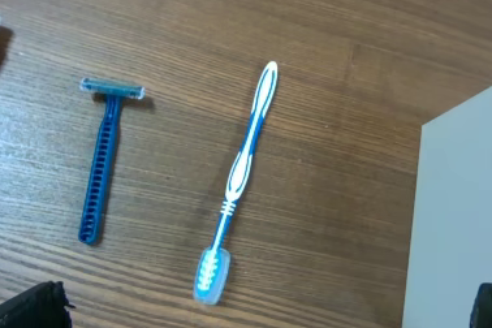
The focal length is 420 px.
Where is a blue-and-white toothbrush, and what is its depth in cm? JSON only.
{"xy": [214, 264], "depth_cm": 27.6}
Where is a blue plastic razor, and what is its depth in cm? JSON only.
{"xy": [119, 93], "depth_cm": 29.6}
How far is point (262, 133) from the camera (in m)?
0.328
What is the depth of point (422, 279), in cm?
29.9
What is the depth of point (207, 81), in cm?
32.9
